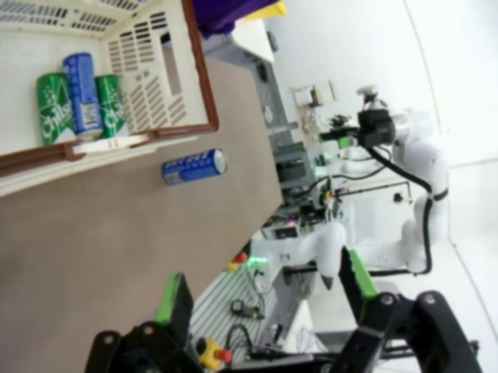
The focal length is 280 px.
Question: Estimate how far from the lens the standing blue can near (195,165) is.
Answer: 53.6 centimeters.

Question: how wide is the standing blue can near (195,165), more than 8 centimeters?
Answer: Nope.

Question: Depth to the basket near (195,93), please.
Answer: 38.1 centimeters.

